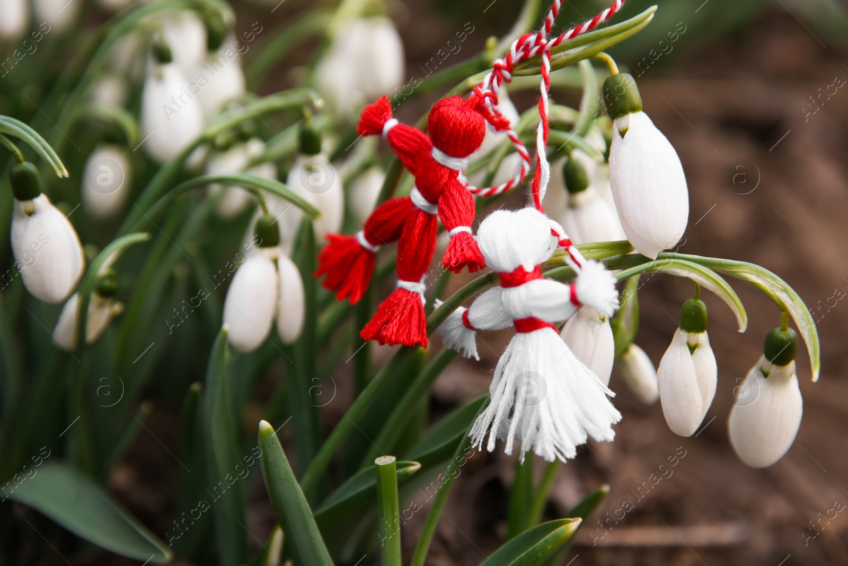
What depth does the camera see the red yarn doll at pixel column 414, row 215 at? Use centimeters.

The red yarn doll at pixel column 414, row 215 appears at a camera distance of 17.0 cm.

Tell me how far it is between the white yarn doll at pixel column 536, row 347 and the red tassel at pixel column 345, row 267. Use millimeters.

The 3D distance between the white yarn doll at pixel column 536, row 347 and the red tassel at pixel column 345, row 267 comes to 43 mm.

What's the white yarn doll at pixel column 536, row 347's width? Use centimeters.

To grasp the white yarn doll at pixel column 536, row 347, the gripper must open about 2.5 cm.

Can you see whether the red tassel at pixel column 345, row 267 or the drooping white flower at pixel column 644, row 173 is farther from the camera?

Between the red tassel at pixel column 345, row 267 and the drooping white flower at pixel column 644, row 173, the object deeper in the scene is the red tassel.

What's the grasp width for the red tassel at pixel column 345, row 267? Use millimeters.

The red tassel at pixel column 345, row 267 is roughly 11 mm across.

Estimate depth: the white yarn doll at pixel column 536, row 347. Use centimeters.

The z-distance from the camera to the white yarn doll at pixel column 536, row 347 is 15.3 cm.

